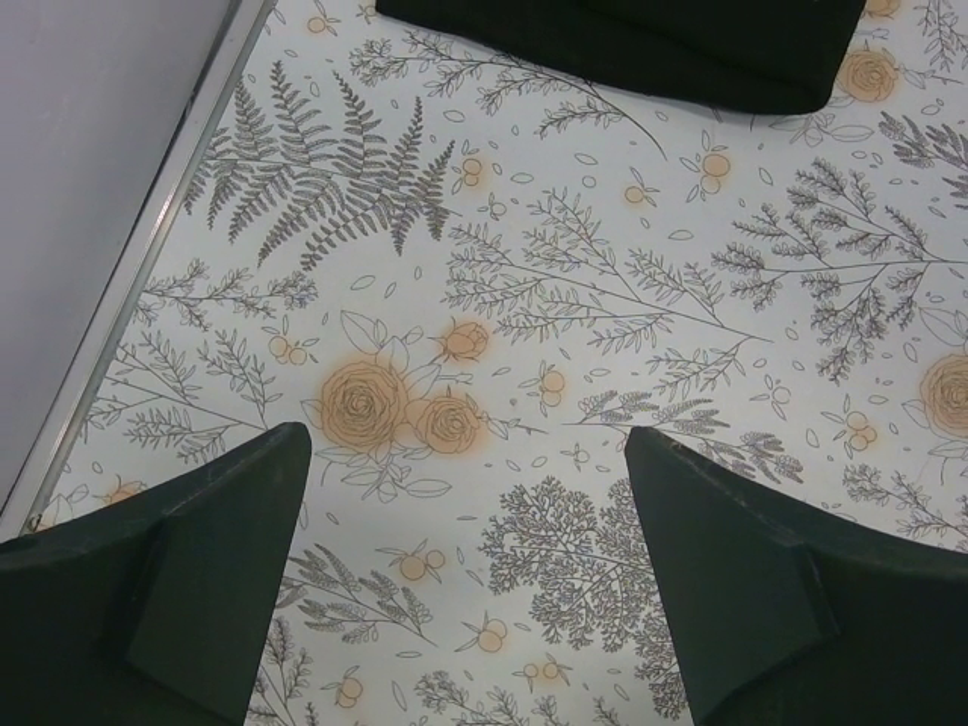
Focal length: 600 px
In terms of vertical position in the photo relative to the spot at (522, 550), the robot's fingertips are further up.
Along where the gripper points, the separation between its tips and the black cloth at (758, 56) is 197 millimeters.
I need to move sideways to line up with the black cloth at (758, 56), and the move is 130 millimeters right.
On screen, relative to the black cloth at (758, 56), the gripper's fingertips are lower.
